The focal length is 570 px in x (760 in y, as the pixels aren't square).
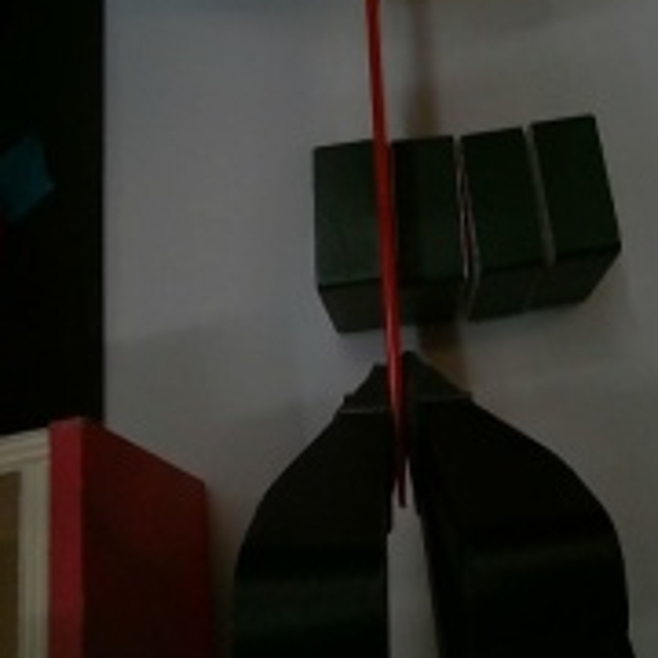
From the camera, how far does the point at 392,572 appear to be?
17.8 centimetres

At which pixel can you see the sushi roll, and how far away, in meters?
(498, 224), 0.162 meters

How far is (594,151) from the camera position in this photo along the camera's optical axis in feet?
0.531

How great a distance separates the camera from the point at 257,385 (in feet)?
0.660

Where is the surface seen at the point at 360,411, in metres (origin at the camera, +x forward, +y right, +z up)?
(0.109, 0.006, -0.012)

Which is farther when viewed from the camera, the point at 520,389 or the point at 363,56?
the point at 363,56

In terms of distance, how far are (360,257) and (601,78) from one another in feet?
0.410

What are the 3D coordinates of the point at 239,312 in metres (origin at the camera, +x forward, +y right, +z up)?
(0.209, -0.032, 0.005)

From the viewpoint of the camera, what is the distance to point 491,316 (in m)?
0.190

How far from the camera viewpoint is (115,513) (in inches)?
4.82

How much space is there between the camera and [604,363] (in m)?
0.186

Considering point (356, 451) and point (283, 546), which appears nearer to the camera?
point (283, 546)

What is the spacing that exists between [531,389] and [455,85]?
9.8 centimetres

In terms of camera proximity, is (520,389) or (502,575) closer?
(502,575)

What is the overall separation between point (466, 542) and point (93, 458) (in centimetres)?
7.6

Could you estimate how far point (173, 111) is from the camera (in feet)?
0.776

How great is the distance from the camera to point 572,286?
17.3cm
